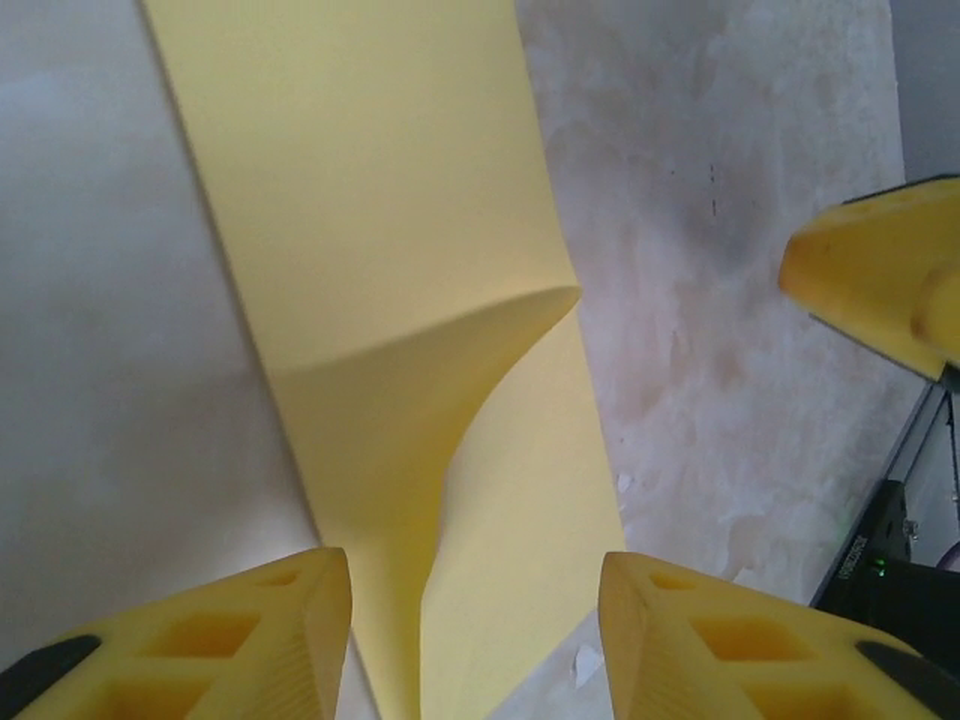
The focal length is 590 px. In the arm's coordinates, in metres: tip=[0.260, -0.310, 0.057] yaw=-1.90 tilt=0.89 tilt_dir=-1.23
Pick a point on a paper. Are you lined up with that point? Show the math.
Paper: pixel (365, 135)
Where the gripper would land if lowered vertically: (334, 534)
Offset right in the image ≈ 0.004 m
Offset up in the image ≈ 0.087 m
Image right, in the arm's axes = (cos(yaw), sin(yaw)) = (cos(-1.90), sin(-1.90)) = (-0.323, -0.946)
Image up, in the arm's axes = (-sin(yaw), cos(yaw)) = (0.946, -0.323)
Move = offset right * image right + offset up * image up = 0.004 * (-0.323, -0.946) + 0.087 * (0.946, -0.323) = (0.081, -0.032) m
Target = tip + move = (0.260, -0.310) + (0.081, -0.032) = (0.341, -0.342) m
Length of the move = sqrt(0.081^2 + (-0.032)^2) = 0.087 m
Lined up (within 0.02 m)? 0.087 >= 0.02, so no
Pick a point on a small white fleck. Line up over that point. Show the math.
Small white fleck: pixel (588, 660)
Where the gripper would land if lowered vertically: (334, 534)
Offset right in the image ≈ 0.090 m
Offset up in the image ≈ -0.053 m
Image right, in the arm's axes = (cos(yaw), sin(yaw)) = (cos(-1.90), sin(-1.90)) = (-0.323, -0.946)
Image up, in the arm's axes = (-sin(yaw), cos(yaw)) = (0.946, -0.323)
Move = offset right * image right + offset up * image up = 0.090 * (-0.323, -0.946) + (-0.053) * (0.946, -0.323) = (-0.079, -0.068) m
Target = tip + move = (0.260, -0.310) + (-0.079, -0.068) = (0.181, -0.378) m
Length of the move = sqrt((-0.079)^2 + (-0.068)^2) = 0.104 m
Lined up to begin with (within 0.02 m)? 0.104 >= 0.02, so no
